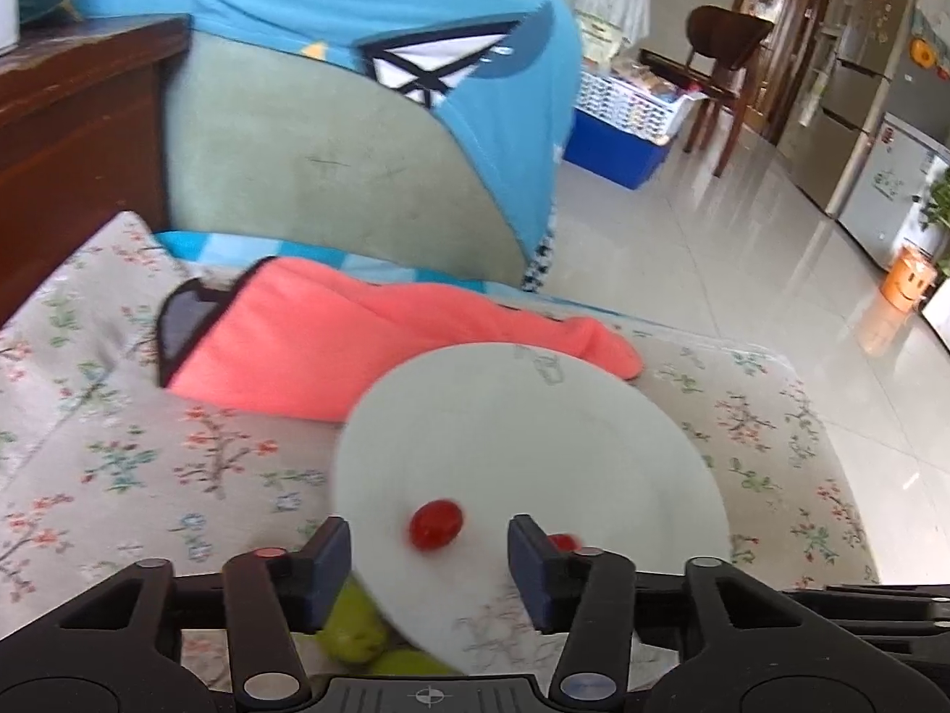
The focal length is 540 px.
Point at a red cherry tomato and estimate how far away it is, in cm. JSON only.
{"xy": [436, 520], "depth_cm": 22.2}
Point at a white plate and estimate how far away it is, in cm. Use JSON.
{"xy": [505, 429], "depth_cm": 29.0}
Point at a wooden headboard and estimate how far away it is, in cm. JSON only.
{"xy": [22, 197], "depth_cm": 23.2}
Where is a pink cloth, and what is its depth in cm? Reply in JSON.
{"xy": [304, 338], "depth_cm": 28.6}
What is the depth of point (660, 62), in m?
1.839
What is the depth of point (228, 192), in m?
0.404
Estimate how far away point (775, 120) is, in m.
3.295
